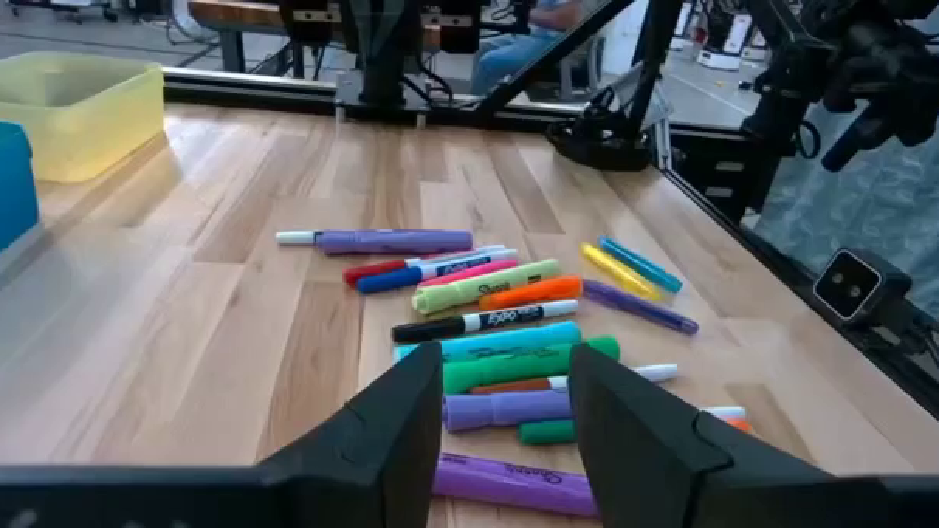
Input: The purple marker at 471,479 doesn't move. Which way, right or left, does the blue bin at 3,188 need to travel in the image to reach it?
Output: Right
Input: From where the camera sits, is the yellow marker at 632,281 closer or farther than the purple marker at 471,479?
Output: Farther
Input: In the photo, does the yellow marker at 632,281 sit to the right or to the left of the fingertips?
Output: Right
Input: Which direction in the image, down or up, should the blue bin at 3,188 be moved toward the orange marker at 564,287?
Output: Down
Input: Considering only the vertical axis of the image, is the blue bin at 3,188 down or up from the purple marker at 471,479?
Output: Up
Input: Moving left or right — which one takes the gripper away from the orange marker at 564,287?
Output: Left
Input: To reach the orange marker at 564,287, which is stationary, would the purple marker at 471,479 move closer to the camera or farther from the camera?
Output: Farther
